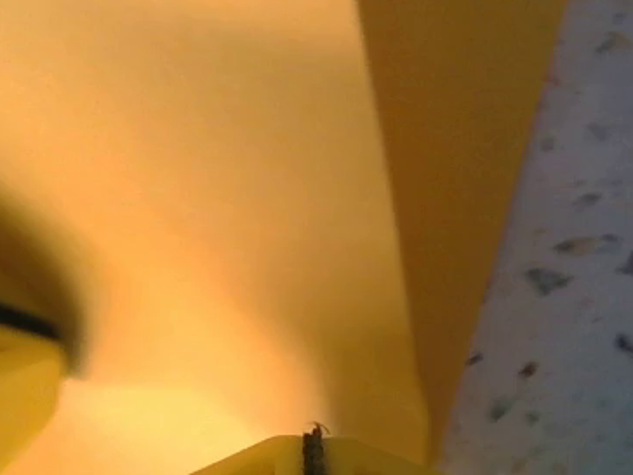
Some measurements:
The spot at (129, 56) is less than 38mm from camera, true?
No.
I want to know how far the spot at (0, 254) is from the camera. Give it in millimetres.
Somewhere near 118mm.
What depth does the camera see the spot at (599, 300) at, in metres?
Close to 0.079m.
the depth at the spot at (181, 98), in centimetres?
Somewhere near 8.2cm.
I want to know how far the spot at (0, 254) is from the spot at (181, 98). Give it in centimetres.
Somewhere around 5.6cm.
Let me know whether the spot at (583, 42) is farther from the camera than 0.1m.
No.
